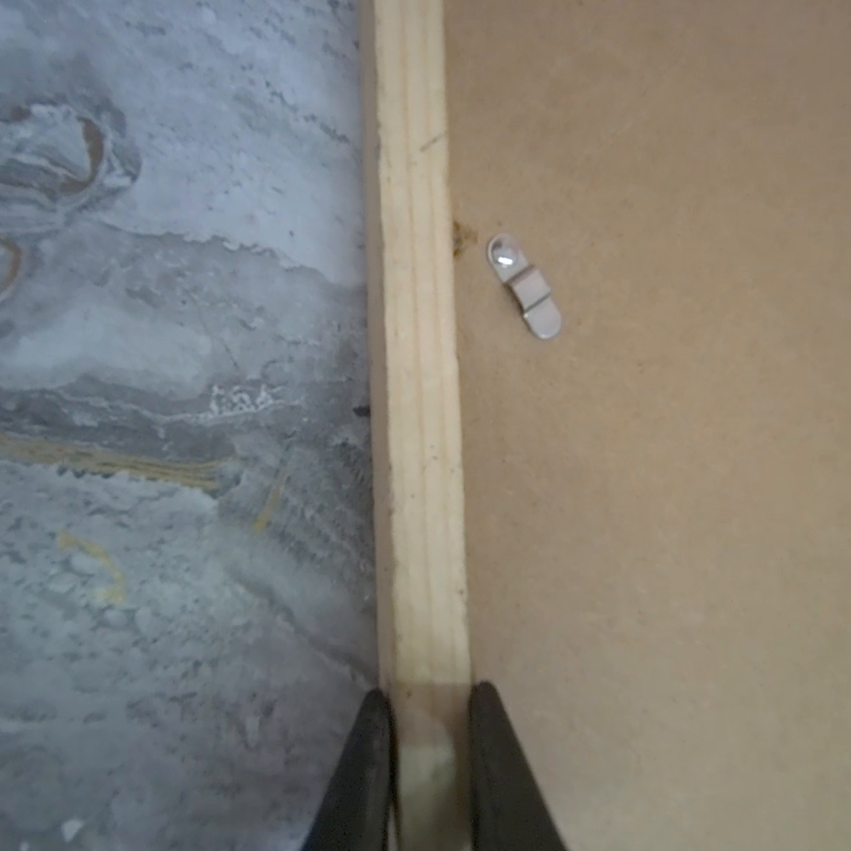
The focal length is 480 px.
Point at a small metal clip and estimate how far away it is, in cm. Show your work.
Pixel: (521, 277)
Endpoints: (495, 236), (556, 334)
Size in pixels = √((556 − 495)² + (334 − 236)²) = 115 px
Physical size ≈ 2.4 cm
Depth = focal length × physical size / size in pixels = 480 × 2.4 / 115 = 10.0 cm
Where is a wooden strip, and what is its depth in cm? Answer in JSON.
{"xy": [416, 414], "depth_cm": 8.0}
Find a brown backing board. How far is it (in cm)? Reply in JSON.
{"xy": [796, 473], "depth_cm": 12.2}
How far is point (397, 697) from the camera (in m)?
0.078
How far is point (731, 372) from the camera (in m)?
0.118
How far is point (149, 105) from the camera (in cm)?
9.8
